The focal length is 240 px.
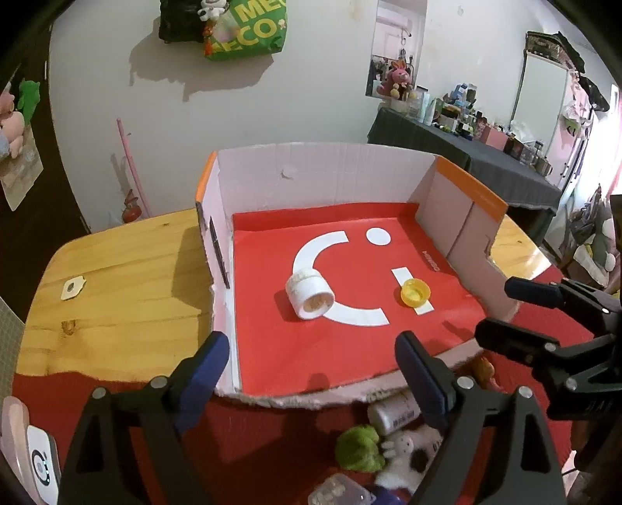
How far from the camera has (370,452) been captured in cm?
12.2

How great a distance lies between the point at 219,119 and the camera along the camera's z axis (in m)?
0.952

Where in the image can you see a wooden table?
(116, 280)

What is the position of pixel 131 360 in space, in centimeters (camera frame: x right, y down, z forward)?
(-17.9, 9.1, 17.3)

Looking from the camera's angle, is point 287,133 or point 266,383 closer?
point 266,383

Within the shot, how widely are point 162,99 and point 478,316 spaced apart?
140.4 centimetres

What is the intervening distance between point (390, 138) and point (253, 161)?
1.107m

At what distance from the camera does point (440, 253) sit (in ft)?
0.967

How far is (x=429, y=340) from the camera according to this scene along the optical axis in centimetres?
20.3

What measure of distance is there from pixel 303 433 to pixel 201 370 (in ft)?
0.385

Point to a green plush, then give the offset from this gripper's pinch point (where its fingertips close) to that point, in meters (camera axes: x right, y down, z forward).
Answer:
[360, 446], offset (0.033, 0.083, -0.006)

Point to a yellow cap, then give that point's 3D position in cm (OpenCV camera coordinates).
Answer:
[414, 291], at (11.1, 2.5, 24.0)

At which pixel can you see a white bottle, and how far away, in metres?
(392, 412), 0.141 metres

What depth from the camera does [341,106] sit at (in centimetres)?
104.3

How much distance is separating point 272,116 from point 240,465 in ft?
4.199

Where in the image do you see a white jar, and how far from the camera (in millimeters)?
(309, 293), 196 millimeters

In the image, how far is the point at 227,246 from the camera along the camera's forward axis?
265mm

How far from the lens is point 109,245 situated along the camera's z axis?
28.7 cm

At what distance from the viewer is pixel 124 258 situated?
0.270 m

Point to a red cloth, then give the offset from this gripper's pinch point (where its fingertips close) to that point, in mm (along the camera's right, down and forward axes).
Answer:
[253, 446], offset (-44, 99, 9)

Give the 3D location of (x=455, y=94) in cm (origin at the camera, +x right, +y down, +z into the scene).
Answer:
(87.8, -106.2, 95.6)

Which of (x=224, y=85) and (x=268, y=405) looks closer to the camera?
(x=268, y=405)
